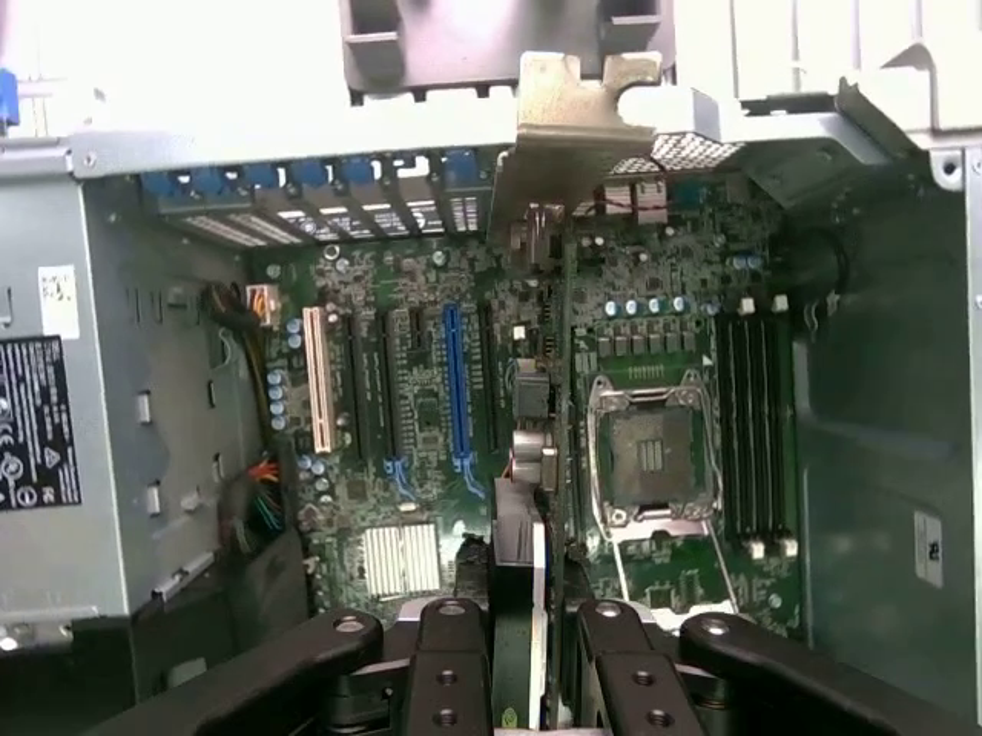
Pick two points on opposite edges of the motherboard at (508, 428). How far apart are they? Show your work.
Actual span ≈ 30.6 cm
Endpoints: (294, 449), (791, 402)
Apparent span = √((791 − 294)² + (449 − 402)²) = 499 px
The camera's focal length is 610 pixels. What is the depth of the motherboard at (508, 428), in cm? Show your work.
Distance = focal length × actual span / apparent span = 610 × 30.6 / 499 = 37.4 cm
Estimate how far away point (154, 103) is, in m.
0.373
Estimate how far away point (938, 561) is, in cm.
25.2
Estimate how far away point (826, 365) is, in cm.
33.9
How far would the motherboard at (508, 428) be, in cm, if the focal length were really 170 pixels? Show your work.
Distance = focal length × actual span / apparent span = 170 × 30.6 / 499 = 10.4 cm
